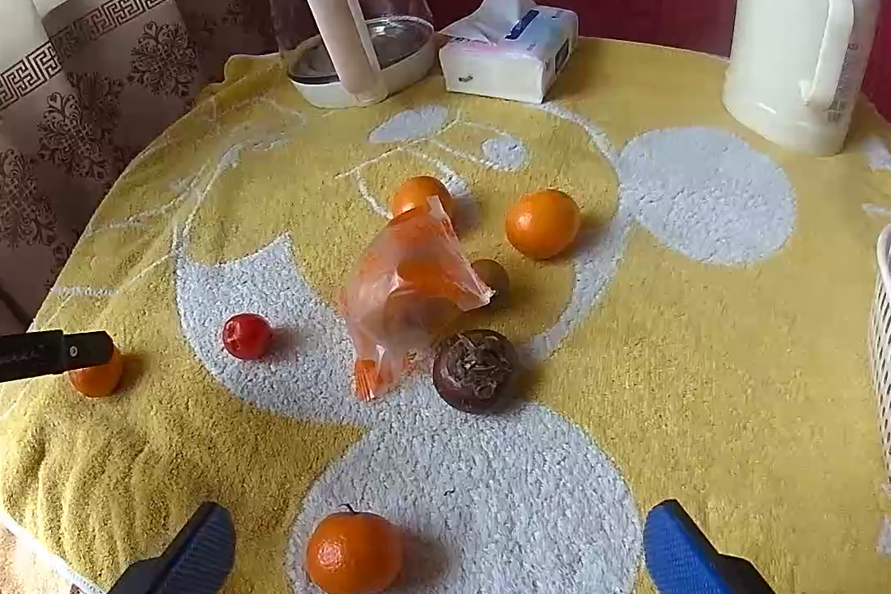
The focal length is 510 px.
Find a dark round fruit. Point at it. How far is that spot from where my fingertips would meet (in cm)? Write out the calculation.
Where the fingertips would meet: at (439, 504), depth ≈ 12.9 cm
Dark round fruit: at (476, 368), depth ≈ 22.7 cm
Ahead = object depth - fingertip depth = 22.7 - 12.9 = 9.8 cm
Right of the fingertips ≈ 1.8 cm
Down from the fingertips ≈ -3.5 cm
Total distance = sqrt(ahead^2 + right^2 + down^2) = sqrt(9.8^2 + 1.8^2 + (-3.5)^2) = 10.6 cm
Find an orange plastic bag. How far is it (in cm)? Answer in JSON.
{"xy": [411, 290], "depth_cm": 22.4}
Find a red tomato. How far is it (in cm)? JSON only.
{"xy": [246, 334], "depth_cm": 26.4}
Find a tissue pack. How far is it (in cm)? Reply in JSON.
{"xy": [511, 48], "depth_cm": 34.9}
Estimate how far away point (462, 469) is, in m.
0.224
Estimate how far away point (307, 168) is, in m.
0.369
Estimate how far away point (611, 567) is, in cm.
18.8
